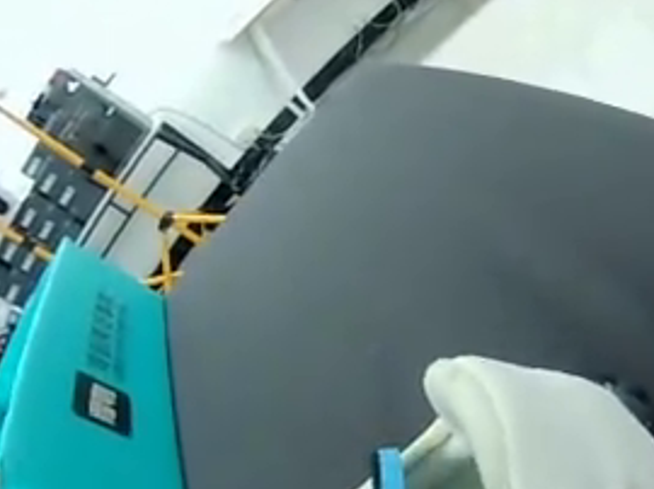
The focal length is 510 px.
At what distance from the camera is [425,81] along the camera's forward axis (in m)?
0.47

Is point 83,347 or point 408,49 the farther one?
point 408,49

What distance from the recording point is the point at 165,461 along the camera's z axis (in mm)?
378

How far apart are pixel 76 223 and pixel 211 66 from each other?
1165mm

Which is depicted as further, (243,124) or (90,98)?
(243,124)

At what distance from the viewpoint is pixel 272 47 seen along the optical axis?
2.93 m

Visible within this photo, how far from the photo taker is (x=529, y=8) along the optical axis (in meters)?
2.08

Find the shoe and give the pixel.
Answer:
(565, 485)

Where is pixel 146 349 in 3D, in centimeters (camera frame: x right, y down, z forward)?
(-19.4, 10.4, 51.3)

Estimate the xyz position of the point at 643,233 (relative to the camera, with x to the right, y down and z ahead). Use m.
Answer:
(0.147, -0.013, 0.209)

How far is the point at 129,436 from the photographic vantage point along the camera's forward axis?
1.222 ft

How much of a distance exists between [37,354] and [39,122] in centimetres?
238.7

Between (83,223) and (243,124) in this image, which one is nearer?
(83,223)

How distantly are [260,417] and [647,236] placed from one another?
10.72 inches

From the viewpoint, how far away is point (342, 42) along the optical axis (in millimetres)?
3090

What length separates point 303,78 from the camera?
3.11 metres

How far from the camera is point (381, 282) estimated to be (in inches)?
13.06

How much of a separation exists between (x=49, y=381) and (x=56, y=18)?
2.84 metres
